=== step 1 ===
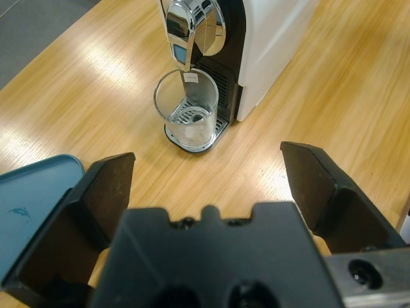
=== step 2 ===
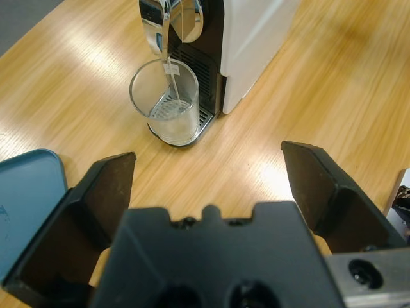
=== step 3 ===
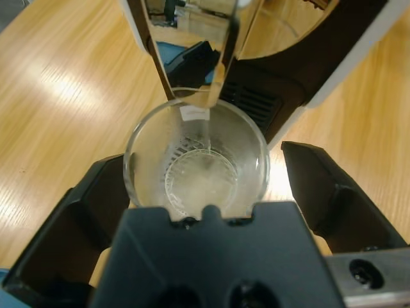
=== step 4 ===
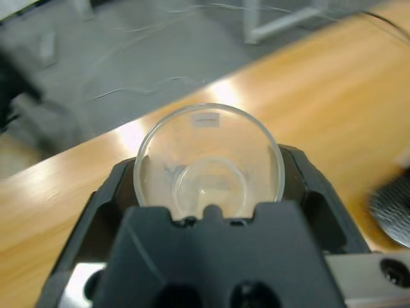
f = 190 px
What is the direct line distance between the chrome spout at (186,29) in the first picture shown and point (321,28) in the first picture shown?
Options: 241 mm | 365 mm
365 mm
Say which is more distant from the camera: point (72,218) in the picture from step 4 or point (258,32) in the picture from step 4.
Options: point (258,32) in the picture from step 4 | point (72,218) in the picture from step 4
point (258,32) in the picture from step 4
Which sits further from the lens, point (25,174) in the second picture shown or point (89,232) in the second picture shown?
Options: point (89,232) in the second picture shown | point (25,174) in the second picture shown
point (25,174) in the second picture shown
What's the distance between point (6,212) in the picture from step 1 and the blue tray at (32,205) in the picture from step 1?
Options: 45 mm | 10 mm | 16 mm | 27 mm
45 mm
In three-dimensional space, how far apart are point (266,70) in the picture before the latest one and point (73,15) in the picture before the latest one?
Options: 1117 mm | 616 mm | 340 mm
340 mm
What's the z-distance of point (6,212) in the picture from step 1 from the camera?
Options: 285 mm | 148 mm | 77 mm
285 mm
